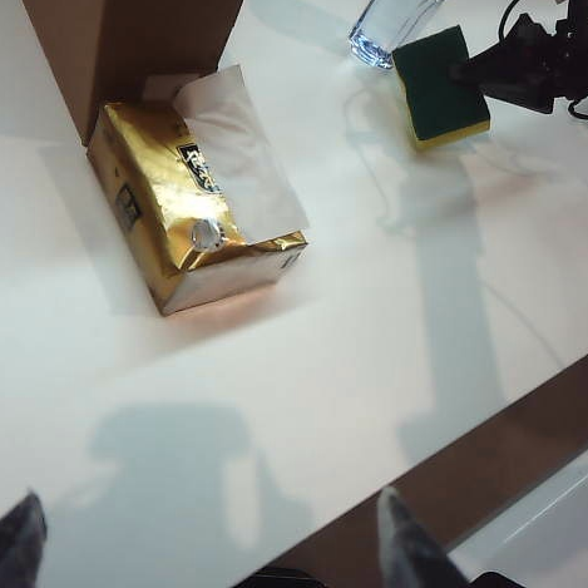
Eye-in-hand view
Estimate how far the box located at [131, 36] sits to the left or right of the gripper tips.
Left: 7.6 centimetres.

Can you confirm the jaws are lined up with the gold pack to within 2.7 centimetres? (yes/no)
No.

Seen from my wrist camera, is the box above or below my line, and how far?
Up: 4.5 centimetres.

